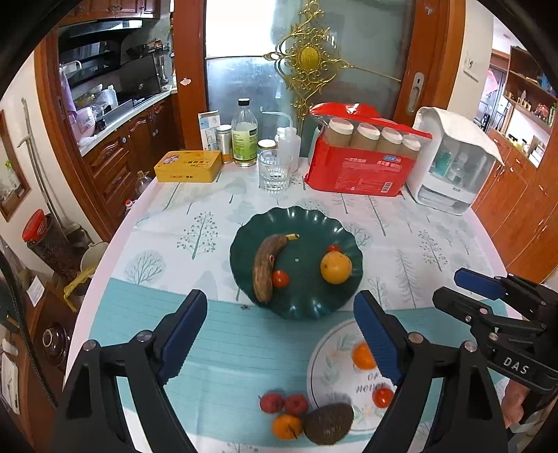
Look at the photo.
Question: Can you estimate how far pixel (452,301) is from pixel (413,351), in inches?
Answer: Roughly 3.7in.

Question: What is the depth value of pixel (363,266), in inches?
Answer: Roughly 15.8in.

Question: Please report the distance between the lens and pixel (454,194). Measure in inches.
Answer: Roughly 18.6in.

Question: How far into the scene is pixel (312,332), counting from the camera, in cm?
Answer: Roughly 31.4cm.

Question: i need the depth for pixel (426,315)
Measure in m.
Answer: Roughly 0.330m.

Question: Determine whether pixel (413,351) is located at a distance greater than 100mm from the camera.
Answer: No.

